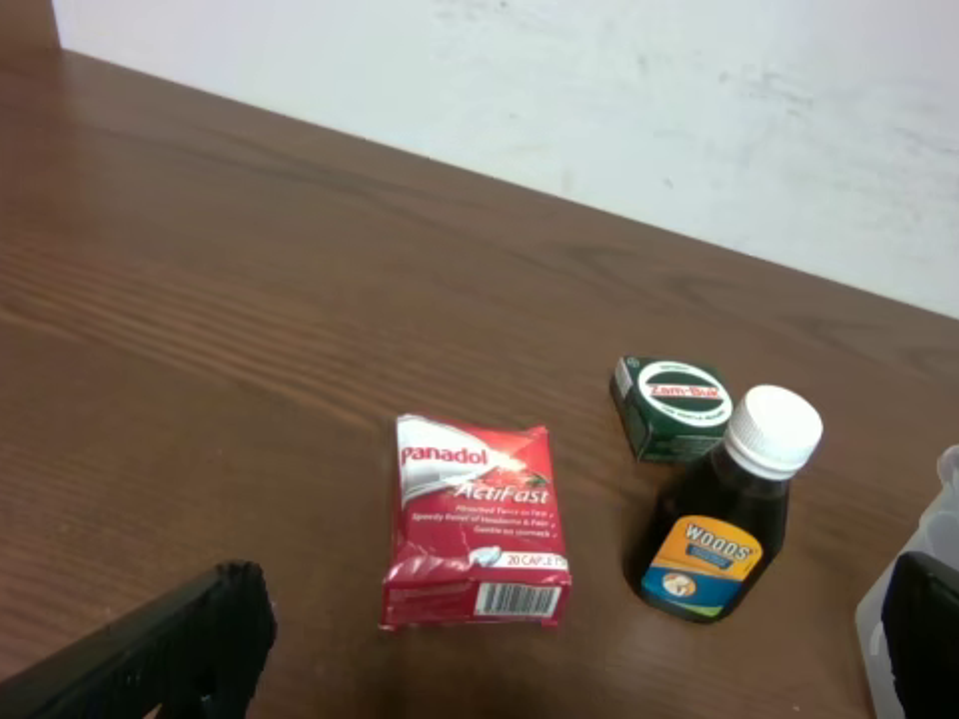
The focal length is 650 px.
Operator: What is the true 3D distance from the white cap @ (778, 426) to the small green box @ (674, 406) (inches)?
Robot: 5.3in
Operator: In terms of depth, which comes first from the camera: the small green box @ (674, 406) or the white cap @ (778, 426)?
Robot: The white cap
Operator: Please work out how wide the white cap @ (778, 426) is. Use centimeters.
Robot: 3.0cm
